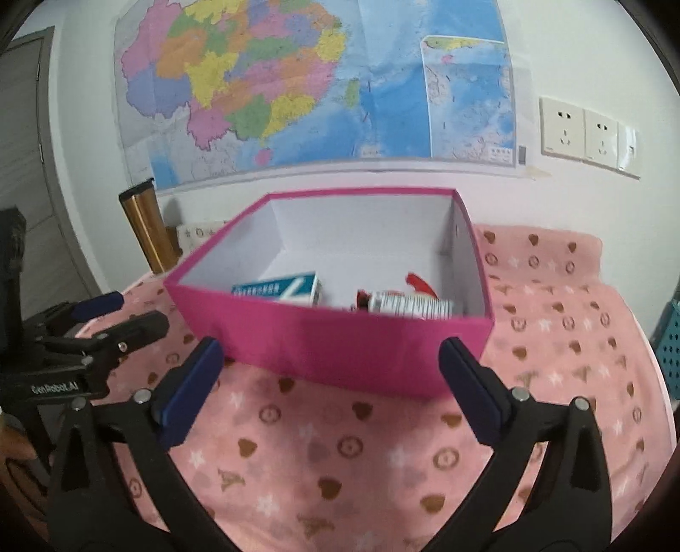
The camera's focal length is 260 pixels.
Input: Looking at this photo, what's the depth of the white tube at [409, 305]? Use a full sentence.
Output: The white tube at [409, 305] appears at a camera distance of 9.3 in.
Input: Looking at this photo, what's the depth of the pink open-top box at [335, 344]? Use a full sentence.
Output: The pink open-top box at [335, 344] appears at a camera distance of 7.3 in.
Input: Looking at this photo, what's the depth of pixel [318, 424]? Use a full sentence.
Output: Pixel [318, 424] appears at a camera distance of 7.7 in.
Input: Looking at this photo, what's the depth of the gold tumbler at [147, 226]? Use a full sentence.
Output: The gold tumbler at [147, 226] appears at a camera distance of 17.1 in.
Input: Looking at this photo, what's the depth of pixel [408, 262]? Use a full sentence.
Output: Pixel [408, 262] appears at a camera distance of 14.6 in.
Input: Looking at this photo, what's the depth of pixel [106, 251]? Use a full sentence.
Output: Pixel [106, 251] appears at a camera distance of 35.9 in.
